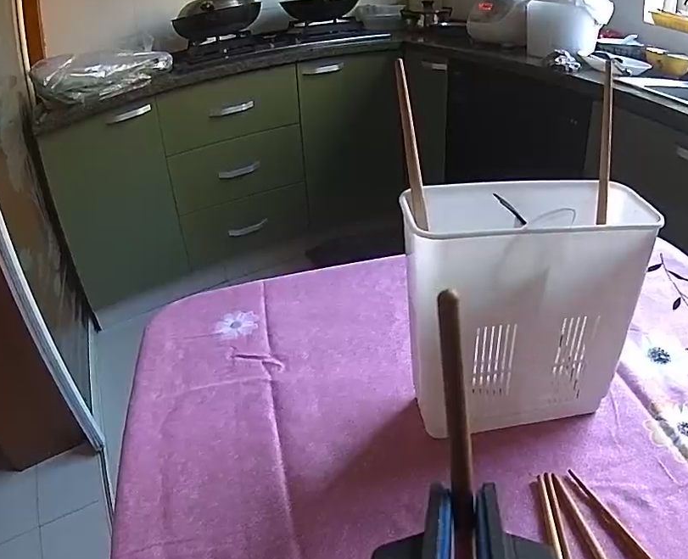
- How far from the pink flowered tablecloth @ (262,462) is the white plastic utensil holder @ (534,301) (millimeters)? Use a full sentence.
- As the crow flies, the white plastic utensil holder @ (534,301) to the pink flowered tablecloth @ (262,462) is 209 mm.
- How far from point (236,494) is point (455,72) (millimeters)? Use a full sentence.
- As the crow flies, point (455,72) to point (236,494) is 1510 mm.
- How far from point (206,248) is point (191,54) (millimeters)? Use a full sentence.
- As the crow flies, point (191,54) to point (206,248) is 739 mm.
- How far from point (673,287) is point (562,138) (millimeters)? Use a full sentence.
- As the crow flies, point (562,138) to point (673,287) is 839 mm.
